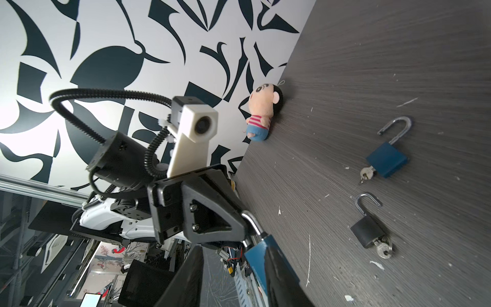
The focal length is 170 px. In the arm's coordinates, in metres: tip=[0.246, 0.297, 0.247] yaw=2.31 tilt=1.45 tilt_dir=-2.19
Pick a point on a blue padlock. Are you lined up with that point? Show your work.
Blue padlock: at (386, 159)
Going straight down, the gripper lands at: (434, 301)
Error right in the picture ≈ 0.055 m (as if seen from straight overhead; perspective puts the point's pixel left of the landing spot)
Error up in the picture ≈ 0.134 m
Picture right, in the arm's axes = (cos(yaw), sin(yaw)) = (cos(2.31), sin(2.31)) = (-0.674, 0.739)
Picture up, in the arm's axes = (-sin(yaw), cos(yaw)) = (-0.739, -0.674)
Move = error right × picture right + error up × picture up = 0.055 × (-0.674, 0.739) + 0.134 × (-0.739, -0.674) = (-0.136, -0.050) m
Goal = tip + move = (0.246, 0.297) + (-0.136, -0.050) = (0.110, 0.247) m
Distance to move = √((-0.136)² + (-0.050)²) = 0.145 m
Lined up (within 0.02 m)? 0.145 ≥ 0.02, so no
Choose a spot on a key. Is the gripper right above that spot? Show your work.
Key: at (367, 172)
Going straight down, the gripper lands at: (434, 301)
Error right in the picture ≈ 0.025 m (as if seen from straight overhead; perspective puts the point's pixel left of the landing spot)
Error up in the picture ≈ 0.139 m
Picture right, in the arm's axes = (cos(yaw), sin(yaw)) = (cos(2.31), sin(2.31)) = (-0.674, 0.739)
Picture up, in the arm's axes = (-sin(yaw), cos(yaw)) = (-0.739, -0.674)
Move = error right × picture right + error up × picture up = 0.025 × (-0.674, 0.739) + 0.139 × (-0.739, -0.674) = (-0.120, -0.075) m
Goal = tip + move = (0.246, 0.297) + (-0.120, -0.075) = (0.126, 0.222) m
Distance to move = √((-0.120)² + (-0.075)²) = 0.142 m
Lined up (within 0.02 m)? 0.142 ≥ 0.02, so no
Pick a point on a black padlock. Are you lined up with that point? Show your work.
Black padlock: at (367, 230)
Going straight down, the gripper lands at: (434, 301)
Error right in the picture ≈ -0.017 m
Error up in the picture ≈ 0.072 m
Picture right, in the arm's axes = (cos(yaw), sin(yaw)) = (cos(2.31), sin(2.31)) = (-0.674, 0.739)
Picture up, in the arm's axes = (-sin(yaw), cos(yaw)) = (-0.739, -0.674)
Move = error right × picture right + error up × picture up = -0.017 × (-0.674, 0.739) + 0.072 × (-0.739, -0.674) = (-0.042, -0.061) m
Goal = tip + move = (0.246, 0.297) + (-0.042, -0.061) = (0.204, 0.236) m
Distance to move = √((-0.042)² + (-0.061)²) = 0.074 m
Lined up (within 0.02 m)? 0.074 ≥ 0.02, so no
